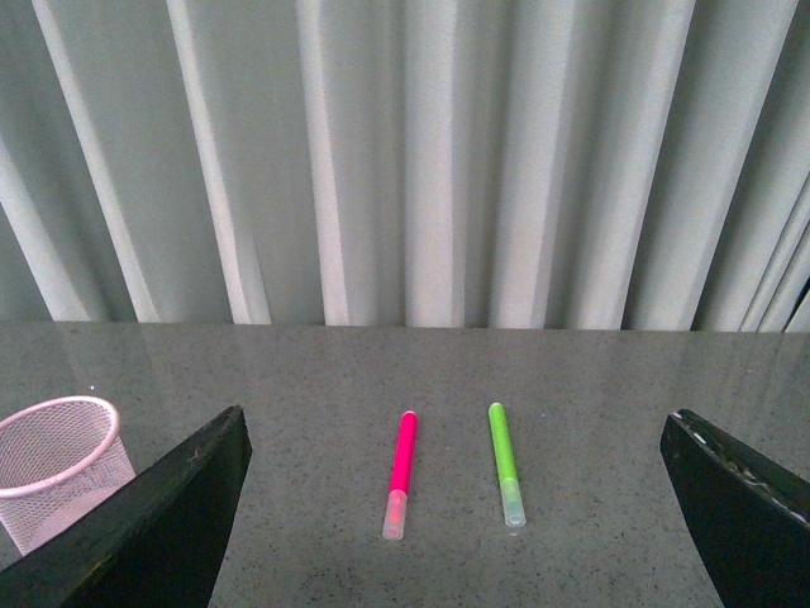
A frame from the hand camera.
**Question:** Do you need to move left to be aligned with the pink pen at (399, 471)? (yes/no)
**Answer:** Yes.

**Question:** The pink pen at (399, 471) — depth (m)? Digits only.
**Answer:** 0.423

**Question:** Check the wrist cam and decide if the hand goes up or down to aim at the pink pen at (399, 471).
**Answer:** down

